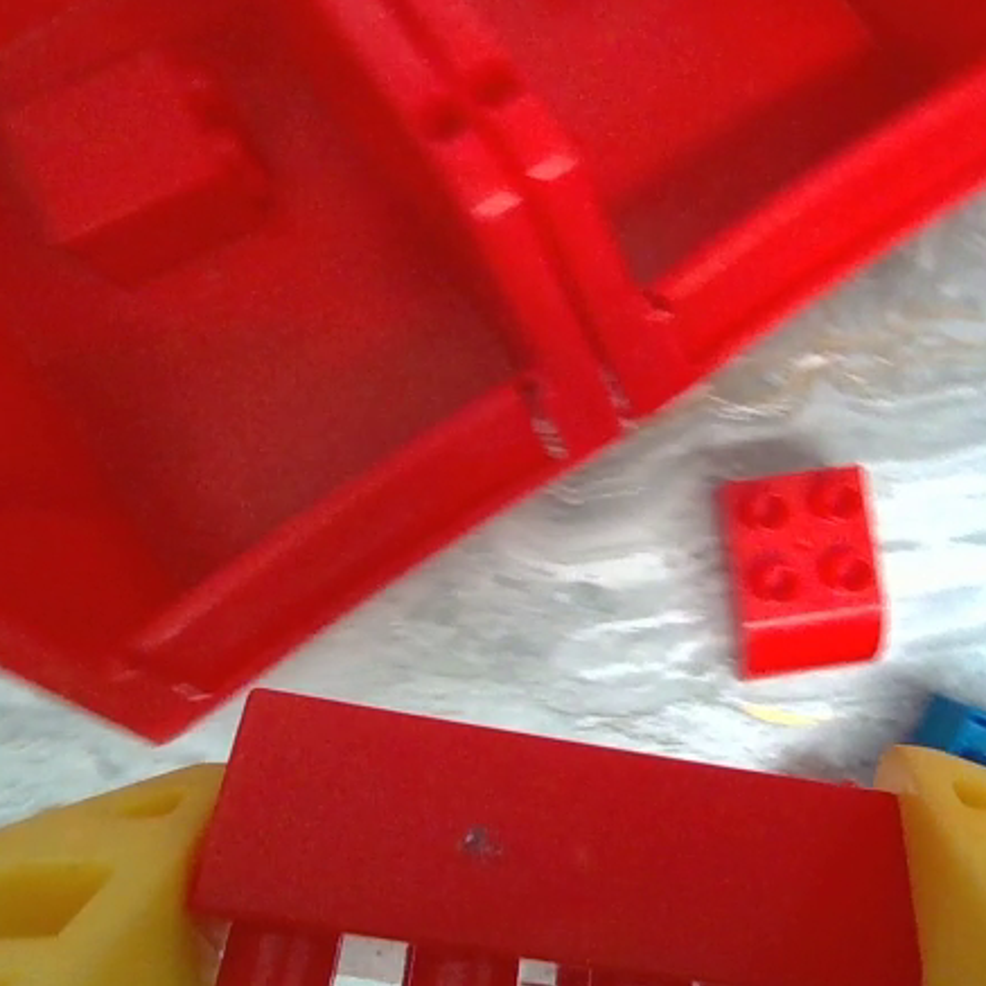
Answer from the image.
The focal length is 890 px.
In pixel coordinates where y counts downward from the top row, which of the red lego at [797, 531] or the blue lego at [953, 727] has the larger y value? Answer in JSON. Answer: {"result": "the blue lego"}
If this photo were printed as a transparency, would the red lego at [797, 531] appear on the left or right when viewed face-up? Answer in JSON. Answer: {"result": "right"}
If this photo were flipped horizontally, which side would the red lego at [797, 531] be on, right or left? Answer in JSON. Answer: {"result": "left"}
